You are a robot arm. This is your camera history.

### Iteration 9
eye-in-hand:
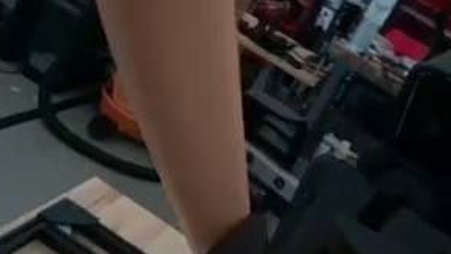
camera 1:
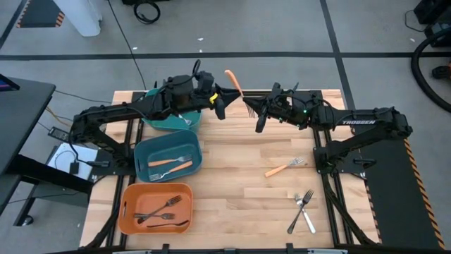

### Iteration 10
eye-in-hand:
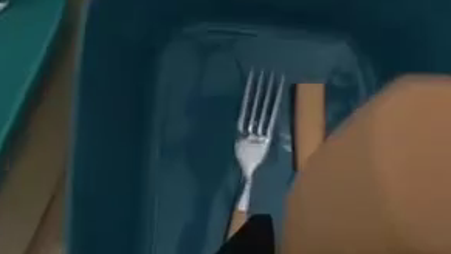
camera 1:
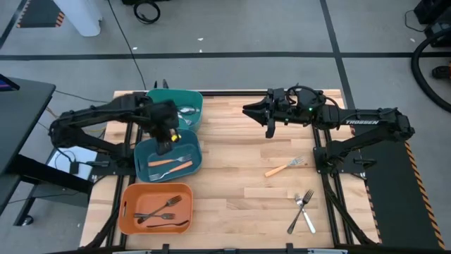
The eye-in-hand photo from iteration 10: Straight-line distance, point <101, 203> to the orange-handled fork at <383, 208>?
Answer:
approximately 0.21 meters
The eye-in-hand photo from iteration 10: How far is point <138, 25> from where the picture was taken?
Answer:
approximately 0.27 meters
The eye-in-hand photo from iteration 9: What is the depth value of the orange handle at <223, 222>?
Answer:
approximately 0.10 meters
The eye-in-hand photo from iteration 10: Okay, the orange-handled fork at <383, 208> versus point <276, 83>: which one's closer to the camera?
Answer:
the orange-handled fork at <383, 208>
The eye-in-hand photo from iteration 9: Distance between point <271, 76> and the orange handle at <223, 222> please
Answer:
approximately 2.83 meters
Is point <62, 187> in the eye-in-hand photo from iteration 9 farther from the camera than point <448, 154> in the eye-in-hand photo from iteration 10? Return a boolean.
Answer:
true
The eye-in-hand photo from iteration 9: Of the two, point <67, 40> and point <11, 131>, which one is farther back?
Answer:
point <67, 40>
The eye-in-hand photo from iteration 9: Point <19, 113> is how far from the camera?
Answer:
approximately 2.55 meters
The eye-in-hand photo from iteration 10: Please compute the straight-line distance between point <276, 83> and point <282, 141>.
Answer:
approximately 0.04 meters
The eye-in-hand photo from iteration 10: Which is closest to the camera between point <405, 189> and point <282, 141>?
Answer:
point <405, 189>
